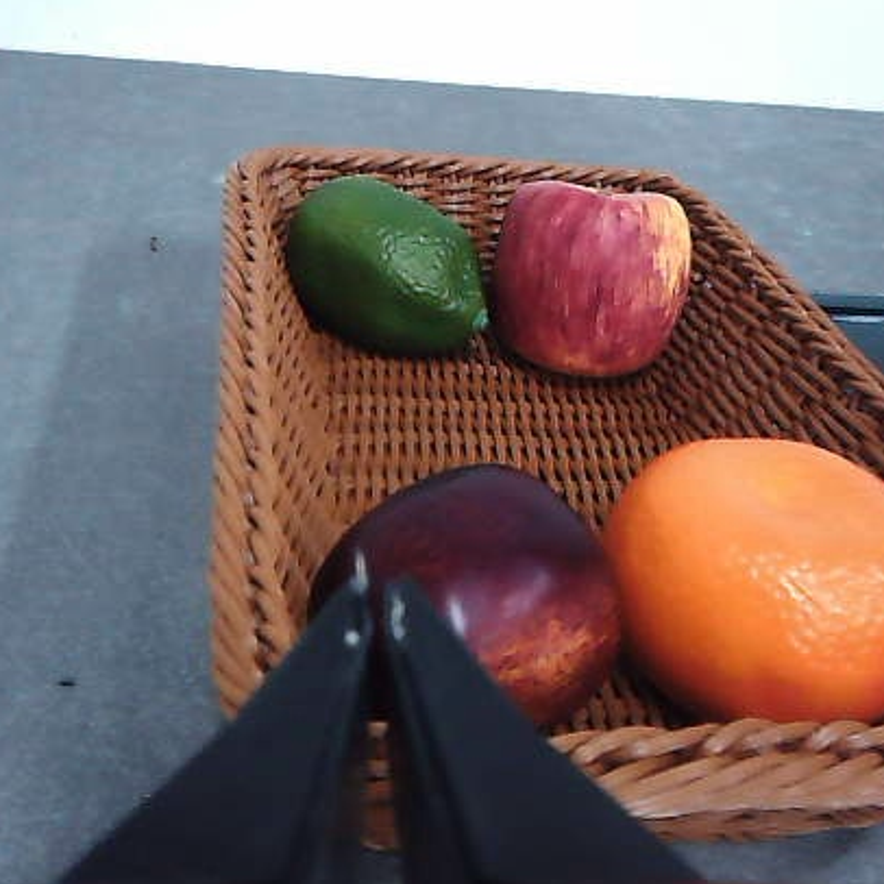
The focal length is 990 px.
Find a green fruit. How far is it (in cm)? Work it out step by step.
Pixel: (386, 264)
Opposite edges: (291, 221), (483, 323)
Span in the image = √((483 − 291)² + (323 − 221)²) = 217 px
Physical span ≈ 8.1 cm
Distance from the camera = focal length × physical span ÷ span in the image = 990 × 8.1 ÷ 217 = 37.0 cm
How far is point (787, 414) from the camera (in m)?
0.317
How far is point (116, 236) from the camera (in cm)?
45.8
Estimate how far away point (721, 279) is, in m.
0.370
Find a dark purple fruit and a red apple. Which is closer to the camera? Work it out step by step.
Dark purple fruit: at (493, 582), depth ≈ 20.0 cm
Red apple: at (588, 273), depth ≈ 33.5 cm
Compare the depths: 20.0 < 33.5
Closer: dark purple fruit
